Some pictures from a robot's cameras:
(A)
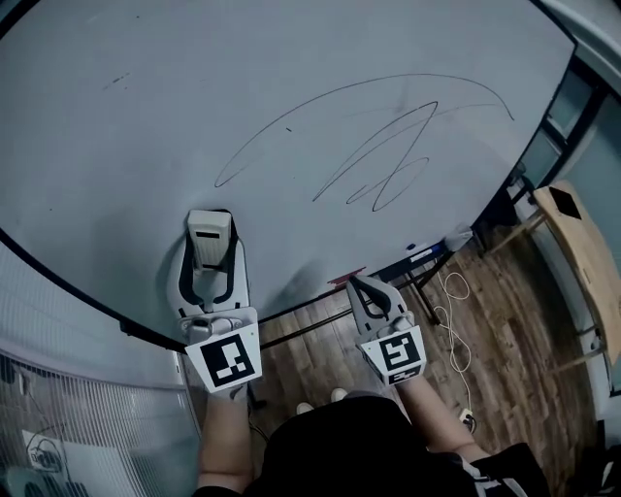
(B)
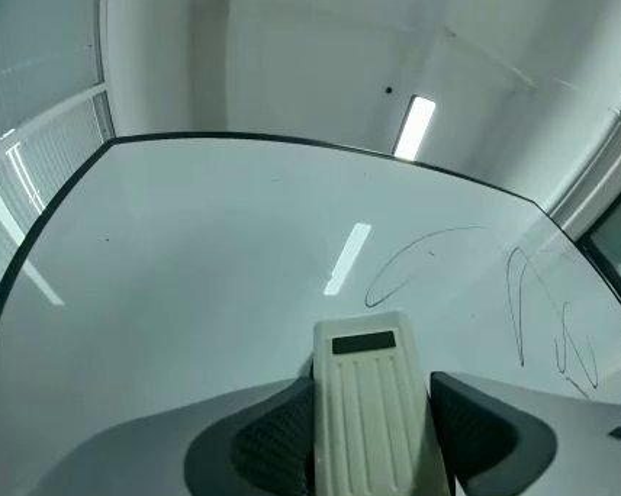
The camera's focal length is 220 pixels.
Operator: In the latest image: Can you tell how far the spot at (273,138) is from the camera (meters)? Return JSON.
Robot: {"estimate_m": 0.352}
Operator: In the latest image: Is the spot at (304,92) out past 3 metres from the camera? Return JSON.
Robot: {"estimate": false}
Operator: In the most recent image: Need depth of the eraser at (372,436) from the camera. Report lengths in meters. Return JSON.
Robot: {"estimate_m": 0.068}
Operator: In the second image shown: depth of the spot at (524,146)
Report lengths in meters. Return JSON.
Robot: {"estimate_m": 1.564}
